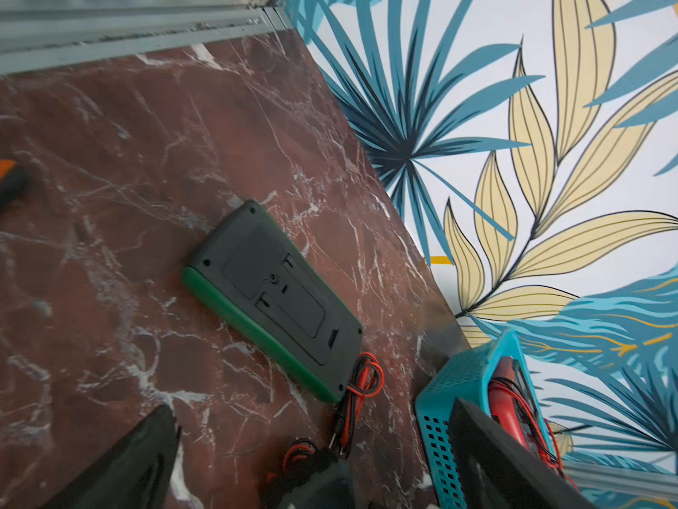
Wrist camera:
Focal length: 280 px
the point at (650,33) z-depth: 13.7 in
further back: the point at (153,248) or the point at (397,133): The point at (397,133)
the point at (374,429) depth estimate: 13.1 in
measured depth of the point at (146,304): 7.1 in
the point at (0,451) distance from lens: 4.7 in
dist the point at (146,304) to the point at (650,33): 22.3 in
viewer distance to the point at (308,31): 17.6 in
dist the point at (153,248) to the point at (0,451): 4.7 in
